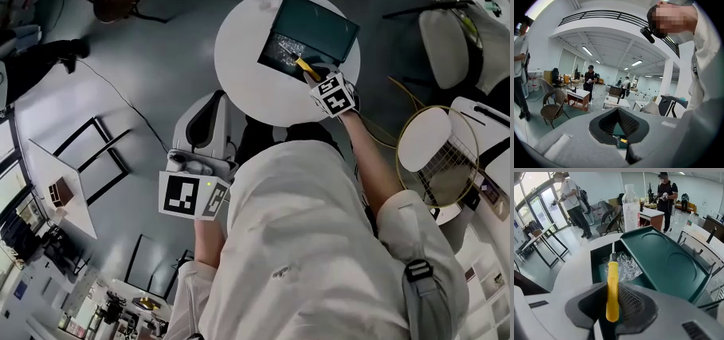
| the white bottle near (630, 209) distance from lens | 0.20 m |
| depth of pixel (637, 232) | 0.22 m |
| z offset the dark green box near (669, 257) from the yellow-handled screwdriver near (612, 289) | 0.05 m |
| d(the white bottle near (630, 209), the yellow-handled screwdriver near (612, 289)) | 0.24 m |
| more distant: pixel (566, 267) or pixel (610, 197) | pixel (610, 197) |
| camera-to-pixel (558, 225) distance | 2.87 m |
| d(the dark green box near (669, 257), pixel (610, 197)) | 4.08 m |
